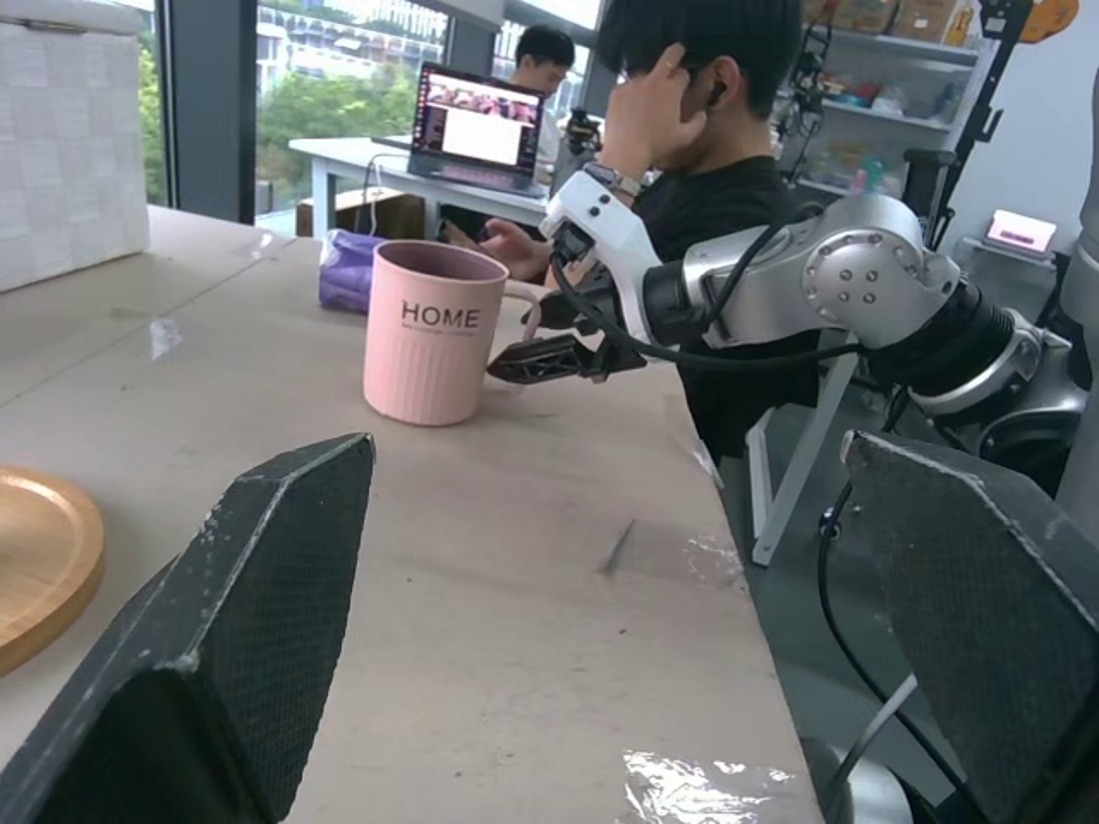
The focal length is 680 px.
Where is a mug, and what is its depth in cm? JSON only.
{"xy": [437, 292], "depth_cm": 37.6}
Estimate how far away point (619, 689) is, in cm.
27.4
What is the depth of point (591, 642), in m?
0.294
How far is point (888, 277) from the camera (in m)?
0.325
